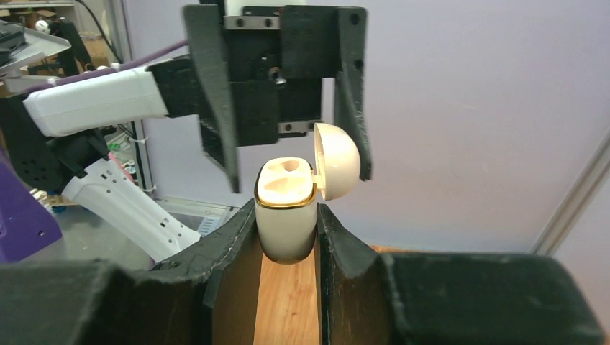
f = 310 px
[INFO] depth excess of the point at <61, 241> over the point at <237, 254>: 57.5cm.
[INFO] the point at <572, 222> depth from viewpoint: 70.9cm.
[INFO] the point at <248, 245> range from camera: 10.0cm.
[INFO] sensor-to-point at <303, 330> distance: 54.2cm.
